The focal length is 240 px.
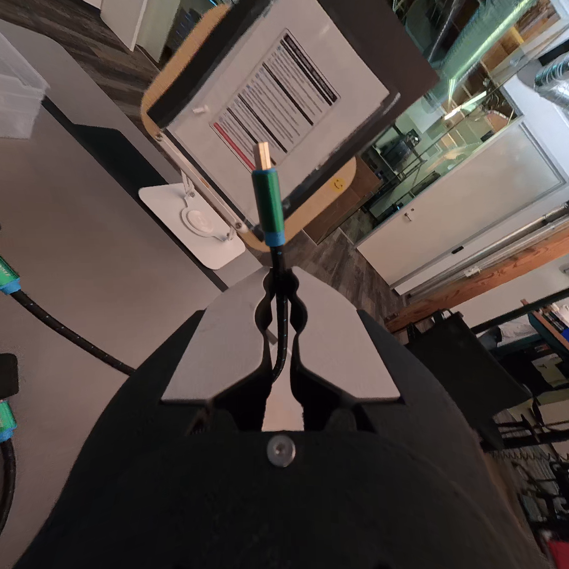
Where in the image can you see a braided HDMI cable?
(282, 326)

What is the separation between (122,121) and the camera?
57.3 cm

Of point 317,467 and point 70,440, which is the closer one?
point 317,467

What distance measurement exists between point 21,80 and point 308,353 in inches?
22.76

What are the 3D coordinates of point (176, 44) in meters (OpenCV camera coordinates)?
(-1.273, -2.824, 2.814)

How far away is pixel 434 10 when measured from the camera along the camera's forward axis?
3.97 meters

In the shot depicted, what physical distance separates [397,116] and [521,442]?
3088 mm

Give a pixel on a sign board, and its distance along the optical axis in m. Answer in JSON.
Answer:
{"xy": [276, 108], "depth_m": 0.383}

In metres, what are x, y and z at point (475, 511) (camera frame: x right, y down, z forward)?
(0.034, 0.040, 0.042)

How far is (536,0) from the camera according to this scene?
7.672 feet

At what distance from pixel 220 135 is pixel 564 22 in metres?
2.87

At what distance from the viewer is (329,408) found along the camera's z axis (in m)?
0.07

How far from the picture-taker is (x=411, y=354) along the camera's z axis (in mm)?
76

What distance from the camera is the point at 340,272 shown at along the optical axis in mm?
2975

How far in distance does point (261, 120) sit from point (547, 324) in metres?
2.36

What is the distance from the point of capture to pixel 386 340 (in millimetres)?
82

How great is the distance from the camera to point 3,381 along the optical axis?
22.0 centimetres

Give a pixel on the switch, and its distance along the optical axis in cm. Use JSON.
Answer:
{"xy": [7, 380], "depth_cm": 22.2}

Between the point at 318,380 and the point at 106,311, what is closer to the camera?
the point at 318,380

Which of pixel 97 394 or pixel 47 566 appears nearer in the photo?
pixel 47 566
